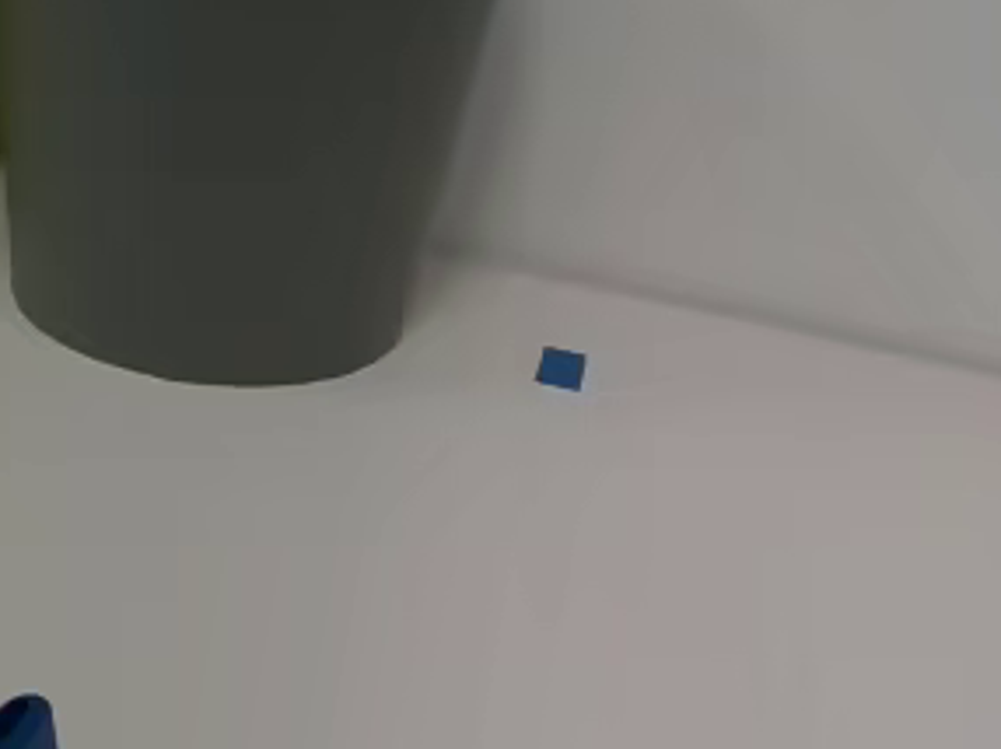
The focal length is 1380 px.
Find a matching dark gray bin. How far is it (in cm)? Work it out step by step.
Pixel: (239, 36)
Endpoints: (2, 2), (461, 100)
Apparent span = √((461 - 2)² + (100 - 2)²) = 469 px
True span ≈ 16.0 cm
Distance = focal length × true span / apparent span = 1380 × 16.0 / 469 = 47.1 cm
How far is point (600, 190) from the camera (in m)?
0.668
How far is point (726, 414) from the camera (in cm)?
57.3
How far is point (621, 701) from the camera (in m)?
0.381
